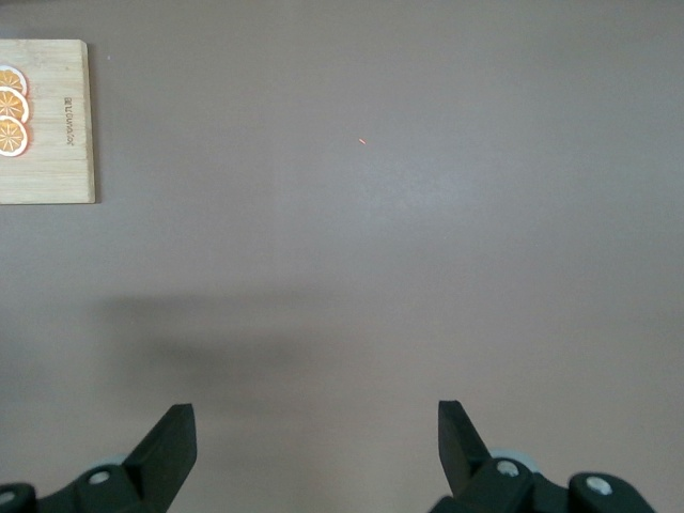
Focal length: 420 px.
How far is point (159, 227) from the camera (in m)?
0.634
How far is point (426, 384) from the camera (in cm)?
65.7
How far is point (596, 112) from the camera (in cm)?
62.7
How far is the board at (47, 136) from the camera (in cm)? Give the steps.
Real size ≈ 23.7 cm
Endpoints: (47, 40), (47, 203)
Apparent size = 203 − 40 = 163 px
Distance from the camera = focal length × real size / apparent size = 420 × 23.7 / 163 = 61.1 cm
